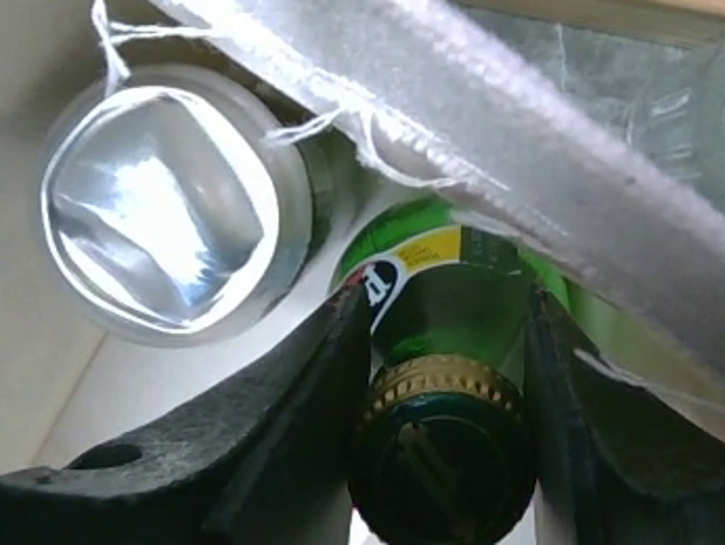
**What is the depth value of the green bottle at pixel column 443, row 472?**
Approx. 0.12 m.

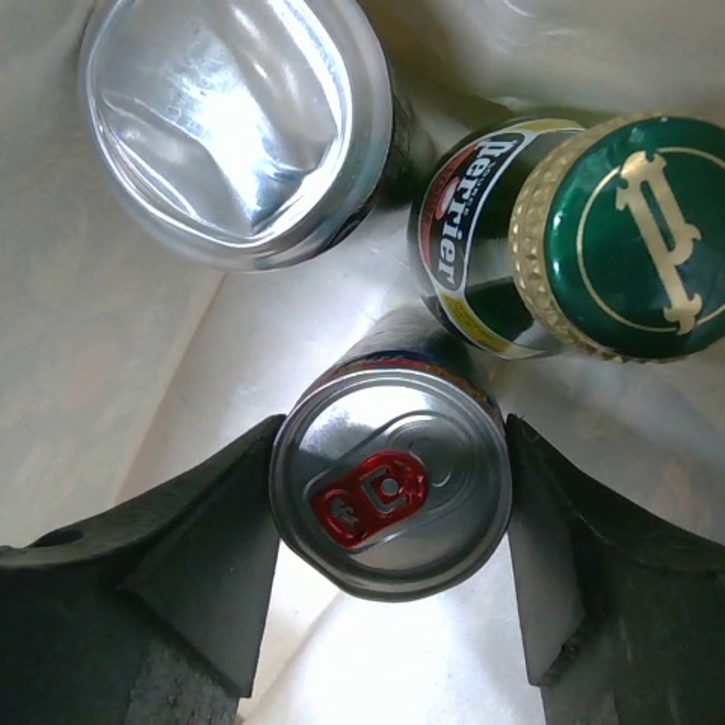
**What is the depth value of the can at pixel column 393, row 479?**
Approx. 0.12 m.

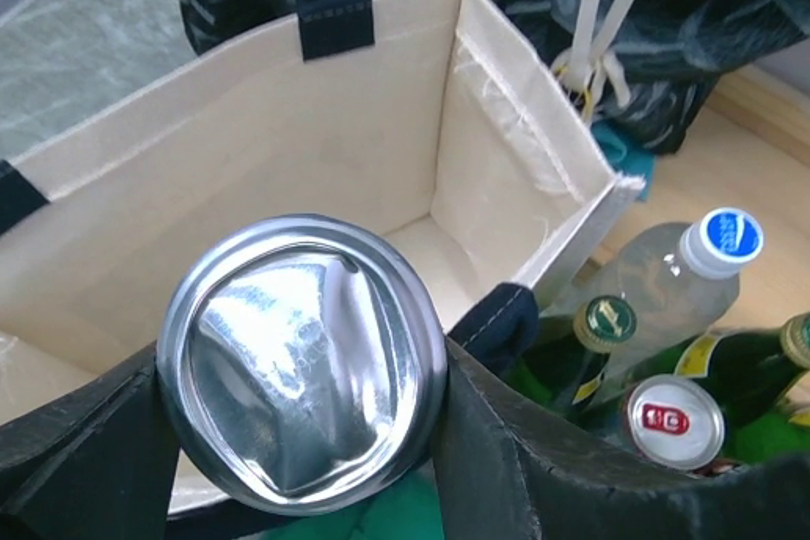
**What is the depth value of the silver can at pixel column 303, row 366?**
Approx. 0.11 m.

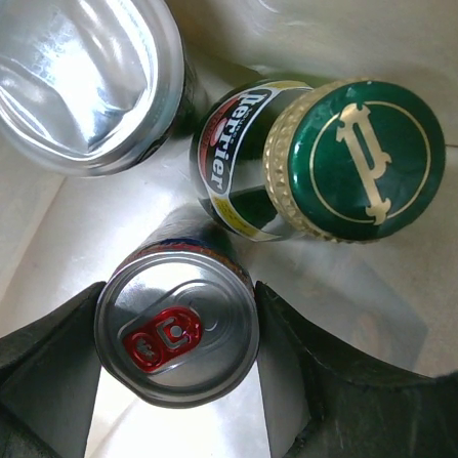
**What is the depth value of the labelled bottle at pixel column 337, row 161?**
Approx. 0.06 m.

